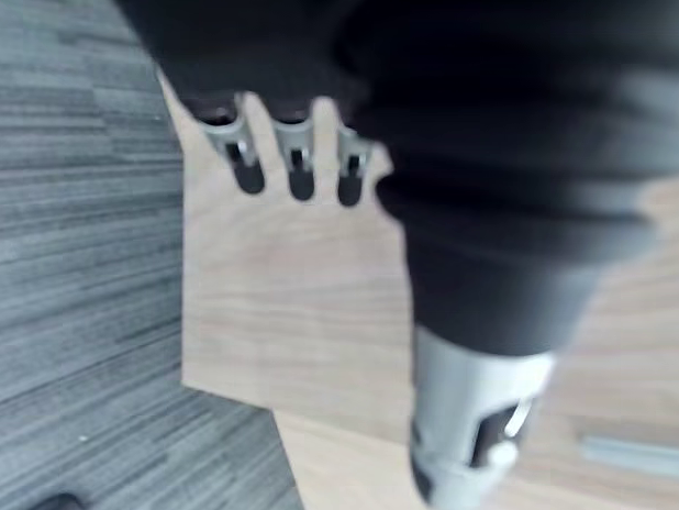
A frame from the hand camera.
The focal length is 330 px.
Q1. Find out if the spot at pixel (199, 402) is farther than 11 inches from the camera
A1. Yes.

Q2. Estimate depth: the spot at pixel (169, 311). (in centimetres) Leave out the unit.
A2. 62.0

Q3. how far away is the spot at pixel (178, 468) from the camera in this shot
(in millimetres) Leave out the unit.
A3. 589

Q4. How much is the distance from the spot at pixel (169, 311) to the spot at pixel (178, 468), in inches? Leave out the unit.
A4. 11.0

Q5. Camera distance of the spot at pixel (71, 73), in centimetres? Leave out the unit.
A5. 56.8

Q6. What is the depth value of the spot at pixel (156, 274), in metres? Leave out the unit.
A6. 0.614

